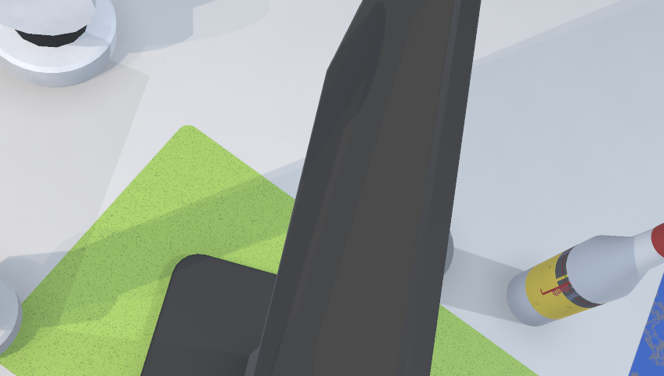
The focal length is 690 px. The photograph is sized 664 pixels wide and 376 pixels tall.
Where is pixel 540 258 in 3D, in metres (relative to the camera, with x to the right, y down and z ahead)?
(0.236, 0.079, 0.787)

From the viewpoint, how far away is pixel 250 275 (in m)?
0.678

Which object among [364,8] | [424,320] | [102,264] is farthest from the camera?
[102,264]

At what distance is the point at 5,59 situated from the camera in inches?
26.37

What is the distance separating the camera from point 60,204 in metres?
0.664

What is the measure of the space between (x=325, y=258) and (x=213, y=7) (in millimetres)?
499

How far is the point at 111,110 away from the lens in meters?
0.713

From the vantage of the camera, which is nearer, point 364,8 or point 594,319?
point 364,8

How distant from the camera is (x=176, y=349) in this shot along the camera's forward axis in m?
0.634

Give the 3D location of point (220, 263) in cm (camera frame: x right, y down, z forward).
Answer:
(-10.8, 7.3, 67.4)

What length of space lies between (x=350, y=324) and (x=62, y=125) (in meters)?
0.508

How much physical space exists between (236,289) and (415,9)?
40.0 centimetres

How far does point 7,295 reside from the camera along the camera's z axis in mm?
589

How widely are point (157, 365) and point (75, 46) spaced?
12.68 inches

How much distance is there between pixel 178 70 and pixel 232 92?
0.202 ft

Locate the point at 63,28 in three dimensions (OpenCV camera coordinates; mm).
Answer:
(-243, -144, 630)

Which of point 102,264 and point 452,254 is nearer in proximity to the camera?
point 102,264

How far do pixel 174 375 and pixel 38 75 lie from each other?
1.047ft

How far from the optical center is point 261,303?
0.671m

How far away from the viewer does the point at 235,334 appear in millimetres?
653

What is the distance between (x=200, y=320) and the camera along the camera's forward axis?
0.649m

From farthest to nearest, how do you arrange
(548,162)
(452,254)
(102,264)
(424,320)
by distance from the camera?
(548,162), (452,254), (102,264), (424,320)
